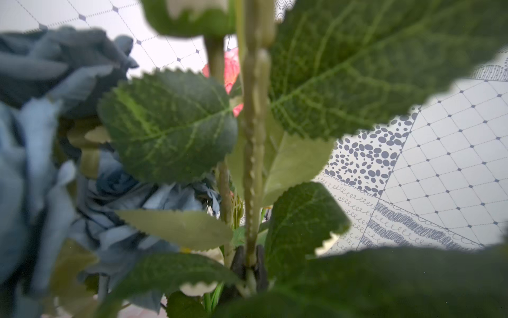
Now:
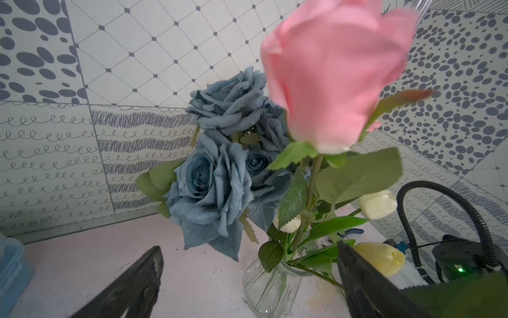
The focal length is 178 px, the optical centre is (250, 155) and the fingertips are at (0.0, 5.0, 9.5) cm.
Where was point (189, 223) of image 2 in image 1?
out of view
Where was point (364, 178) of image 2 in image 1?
[285, 142]
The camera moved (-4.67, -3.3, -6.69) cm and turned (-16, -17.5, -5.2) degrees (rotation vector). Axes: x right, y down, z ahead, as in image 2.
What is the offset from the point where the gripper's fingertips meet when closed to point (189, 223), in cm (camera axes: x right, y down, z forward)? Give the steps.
Same point in image 1: out of view, so can't triangulate
Depth ≈ 13.0 cm
Right of the camera ≈ -4.5 cm
Down from the camera ≈ 4.7 cm
From the fingertips = (right, down, depth) - fingertips = (-4.5, 4.7, 13.0) - (0.0, 5.0, 9.5) = (-4.5, -0.3, 3.5) cm
Would closing now pinch that exact spot? no
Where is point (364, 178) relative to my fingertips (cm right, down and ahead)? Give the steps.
Same point in image 1: (285, 142)
Lens distortion: small
With the camera's turn undone = (285, 142) rotated by (16, 17.5, 5.2) degrees = (356, 91)
Parallax in y = 91 - 178 = -87 px
Pixels from centre = 91 - 155 = -64 px
Depth = (focal length × move down - pixels from centre × move ahead) / parallax = (178 × (-3.3) - (-64) × (-6.69)) / (-87) = (-587.4 - 428.16) / (-87) = -1015.56 / (-87) = 11.7 cm
Right of the camera = (x - centre x) × depth / focal length = (364 - 250) × 11.7 / 178 = 7.5 cm
Down from the camera = (y - centre y) × depth / focal length = (178 - 155) × 11.7 / 178 = 1.5 cm
From the fingertips = (right, down, depth) - fingertips = (7.5, 1.5, 11.7) - (0.0, 5.0, 9.5) = (7.5, -3.5, 2.2) cm
Would closing now pinch that exact spot? no
